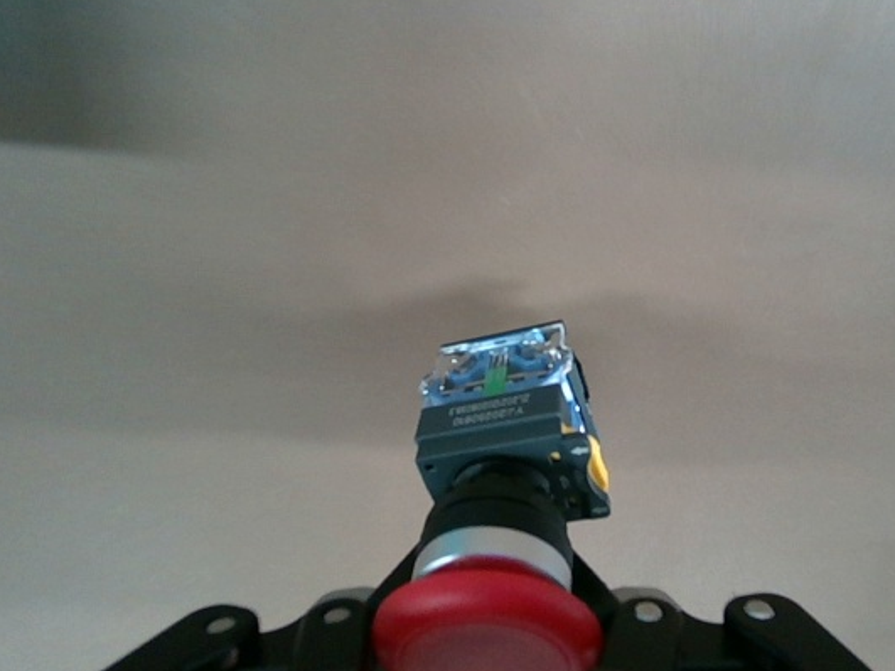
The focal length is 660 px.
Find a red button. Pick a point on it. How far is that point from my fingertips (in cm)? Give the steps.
Where the fingertips would meet: at (496, 559), depth ≈ 16.4 cm
Red button: at (486, 638), depth ≈ 10.0 cm
Ahead = object depth − fingertip depth = 10.0 − 16.4 = -6.4 cm
Right of the fingertips ≈ 0.2 cm
Down from the fingertips ≈ -1.2 cm
Distance = √(ahead² + right² + down²) = √((-6.4)² + 0.2² + (-1.2)²) = 6.5 cm
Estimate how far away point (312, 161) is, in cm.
17.3
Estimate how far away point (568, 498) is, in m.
0.139
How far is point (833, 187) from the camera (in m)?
0.181
